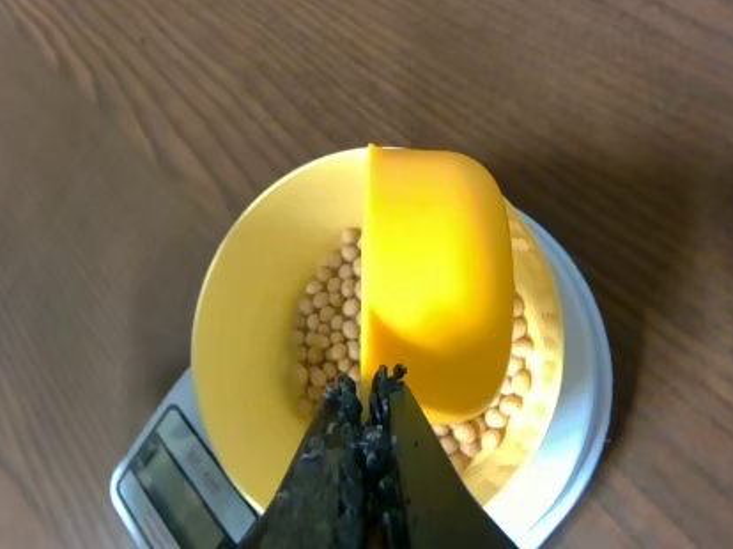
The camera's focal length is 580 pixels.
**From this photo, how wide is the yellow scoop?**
~0.031 m

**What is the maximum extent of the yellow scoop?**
~0.058 m

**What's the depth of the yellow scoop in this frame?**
~0.113 m

